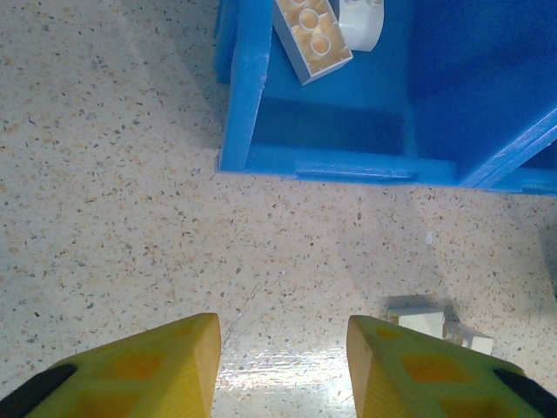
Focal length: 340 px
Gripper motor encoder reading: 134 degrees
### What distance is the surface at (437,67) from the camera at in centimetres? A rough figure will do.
22cm.

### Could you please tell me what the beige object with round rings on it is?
A toy building brick

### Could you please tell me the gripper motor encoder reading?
The gripper motor encoder reads 134 degrees.

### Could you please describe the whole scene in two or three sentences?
A blue plastic bin holding a beige toy brick and a rounded white piece sits on a pale speckled surface. A whitish block-like piece lies on the surface at the lower right. Two yellowish gripper fingers reach in from the bottom of the picture.

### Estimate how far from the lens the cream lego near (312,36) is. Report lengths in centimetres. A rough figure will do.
21cm.

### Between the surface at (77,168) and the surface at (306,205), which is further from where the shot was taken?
The surface at (306,205).

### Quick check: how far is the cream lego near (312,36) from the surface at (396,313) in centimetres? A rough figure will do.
20cm.

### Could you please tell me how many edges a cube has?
A cube has 12 edges.

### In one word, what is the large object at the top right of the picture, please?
Bin

